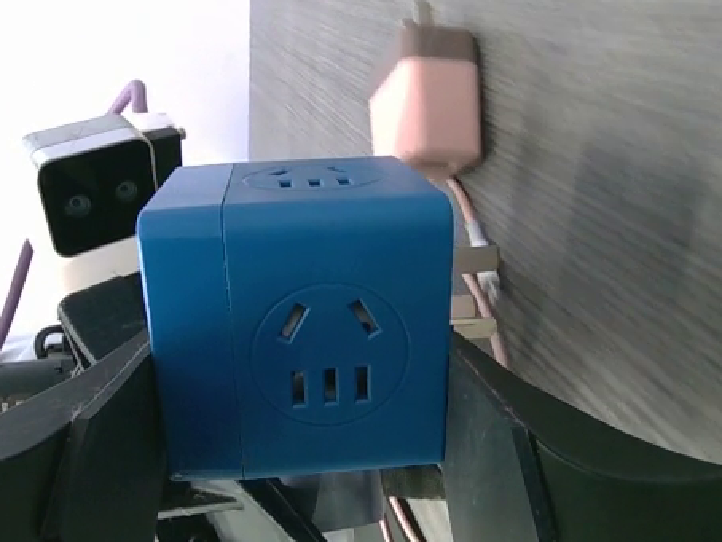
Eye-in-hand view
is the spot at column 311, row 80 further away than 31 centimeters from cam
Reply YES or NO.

YES

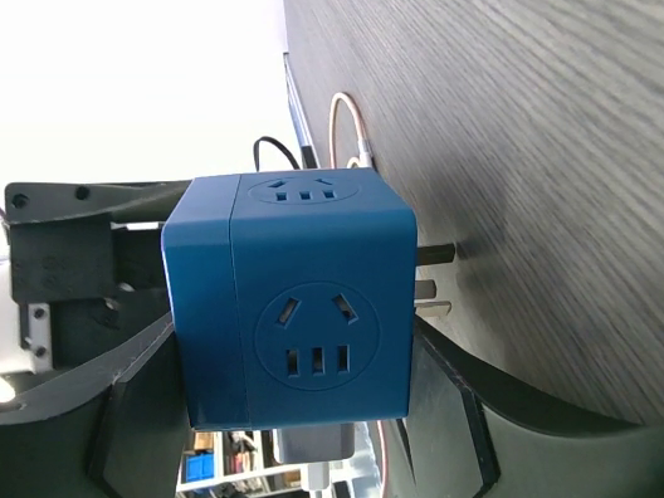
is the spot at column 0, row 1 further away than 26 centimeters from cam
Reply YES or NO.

YES

